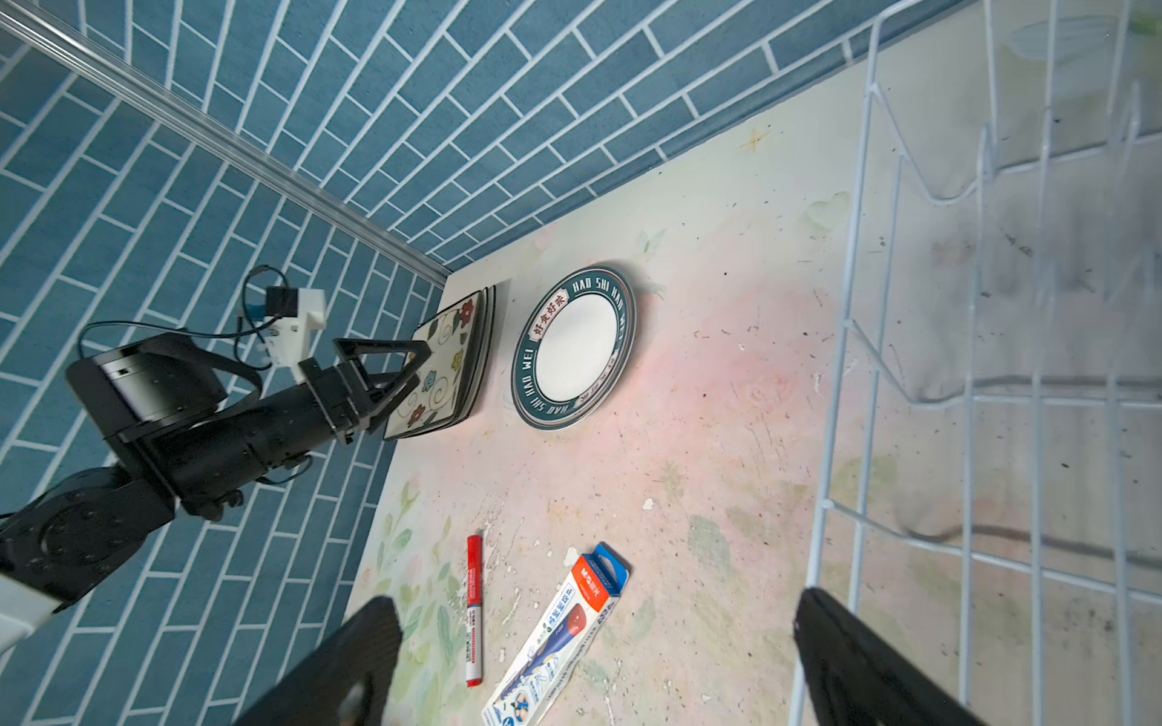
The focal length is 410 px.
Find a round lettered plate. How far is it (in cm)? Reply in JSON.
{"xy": [575, 343], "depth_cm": 52.4}
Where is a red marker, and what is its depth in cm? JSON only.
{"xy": [474, 656], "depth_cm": 43.9}
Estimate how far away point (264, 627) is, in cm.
63.6
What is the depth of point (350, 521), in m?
0.74
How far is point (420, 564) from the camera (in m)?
0.58
